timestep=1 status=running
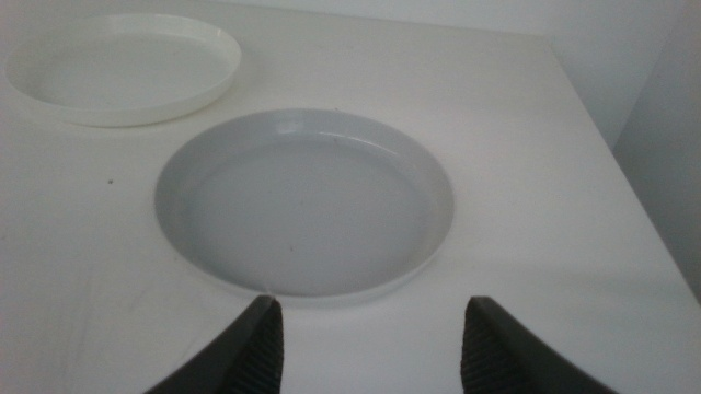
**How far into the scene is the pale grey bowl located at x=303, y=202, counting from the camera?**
0.331 meters

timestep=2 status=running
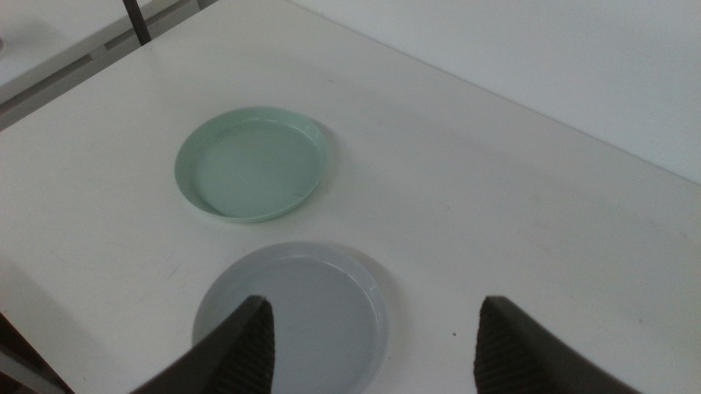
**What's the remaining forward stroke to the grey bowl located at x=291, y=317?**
0.322 meters

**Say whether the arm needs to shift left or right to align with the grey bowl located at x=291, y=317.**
left

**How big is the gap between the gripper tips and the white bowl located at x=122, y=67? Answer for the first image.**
0.412 meters

